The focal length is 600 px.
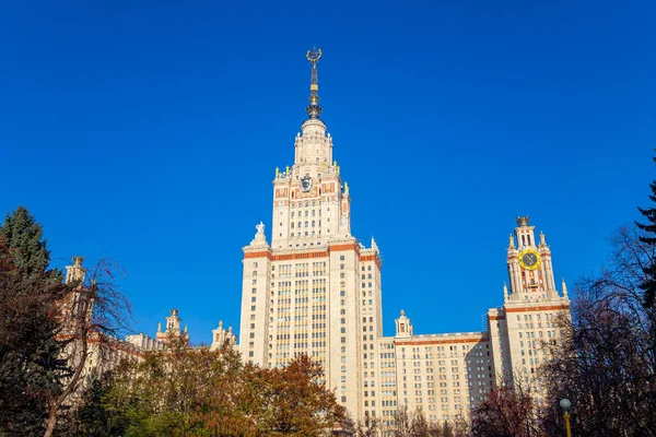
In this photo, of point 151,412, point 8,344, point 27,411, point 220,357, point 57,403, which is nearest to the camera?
point 57,403

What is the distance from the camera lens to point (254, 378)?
60.0 meters

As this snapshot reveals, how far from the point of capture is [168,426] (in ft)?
163

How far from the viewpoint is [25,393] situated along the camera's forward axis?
37500 mm

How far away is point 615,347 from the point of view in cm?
3672

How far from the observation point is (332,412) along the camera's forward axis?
2586 inches

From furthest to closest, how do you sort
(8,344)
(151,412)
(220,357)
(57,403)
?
(220,357), (151,412), (8,344), (57,403)

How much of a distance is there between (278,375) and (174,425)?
1564 cm

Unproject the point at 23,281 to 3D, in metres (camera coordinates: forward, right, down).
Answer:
(36.78, -18.55, 3.83)

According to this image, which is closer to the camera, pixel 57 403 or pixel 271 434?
pixel 57 403

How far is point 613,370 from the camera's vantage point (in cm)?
3481

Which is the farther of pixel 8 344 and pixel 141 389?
pixel 141 389

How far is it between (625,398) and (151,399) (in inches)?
1461

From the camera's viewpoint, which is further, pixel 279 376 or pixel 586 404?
pixel 279 376

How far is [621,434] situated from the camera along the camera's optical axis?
38.7 m

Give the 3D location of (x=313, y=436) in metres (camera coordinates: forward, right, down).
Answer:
(60.41, -1.48, 21.83)

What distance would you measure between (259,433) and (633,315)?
3440 cm

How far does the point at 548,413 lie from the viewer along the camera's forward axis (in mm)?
61812

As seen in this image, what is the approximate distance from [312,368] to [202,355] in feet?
61.4

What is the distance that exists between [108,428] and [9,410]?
20484 millimetres

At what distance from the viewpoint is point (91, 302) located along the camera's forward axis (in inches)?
1212

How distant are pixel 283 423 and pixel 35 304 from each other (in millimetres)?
33972

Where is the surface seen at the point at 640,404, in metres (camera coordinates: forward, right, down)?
(37.06, 19.17, 11.45)
